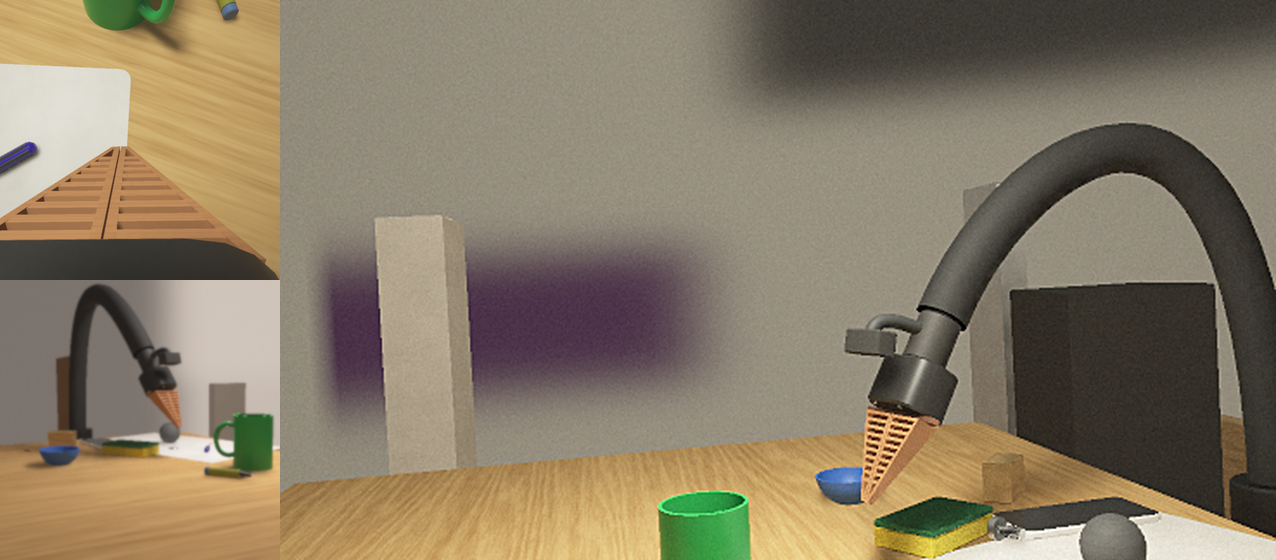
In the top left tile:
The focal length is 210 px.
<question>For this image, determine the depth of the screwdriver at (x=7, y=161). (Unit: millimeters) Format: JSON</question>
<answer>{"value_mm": 177}</answer>
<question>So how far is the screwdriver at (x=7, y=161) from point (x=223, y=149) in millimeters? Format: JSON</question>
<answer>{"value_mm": 189}</answer>
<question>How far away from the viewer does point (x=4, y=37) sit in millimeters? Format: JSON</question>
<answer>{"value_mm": 211}</answer>
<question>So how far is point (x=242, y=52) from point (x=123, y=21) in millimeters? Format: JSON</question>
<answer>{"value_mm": 122}</answer>
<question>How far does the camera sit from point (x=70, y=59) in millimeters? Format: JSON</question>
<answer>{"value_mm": 209}</answer>
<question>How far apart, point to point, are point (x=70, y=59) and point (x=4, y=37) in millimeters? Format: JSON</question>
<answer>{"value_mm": 73}</answer>
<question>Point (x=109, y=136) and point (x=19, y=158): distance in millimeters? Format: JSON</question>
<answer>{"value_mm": 78}</answer>
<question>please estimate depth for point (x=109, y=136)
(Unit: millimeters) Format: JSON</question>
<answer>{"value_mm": 196}</answer>
